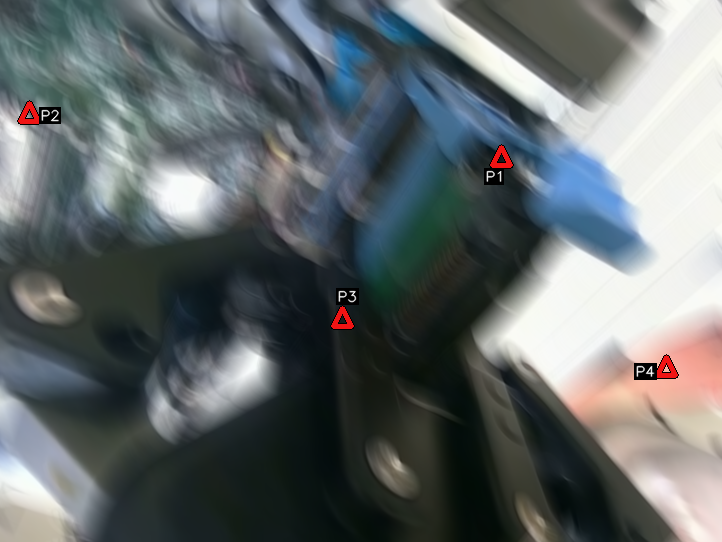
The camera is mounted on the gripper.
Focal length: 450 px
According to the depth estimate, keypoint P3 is 3.7 inches from the camera.
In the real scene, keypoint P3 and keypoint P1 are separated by 2.1 inches, point to point.
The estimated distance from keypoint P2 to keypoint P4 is 27.7 inches.
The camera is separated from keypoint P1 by 4.2 inches.
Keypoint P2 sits 12.9 inches from the camera.
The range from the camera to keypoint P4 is 21.5 inches.
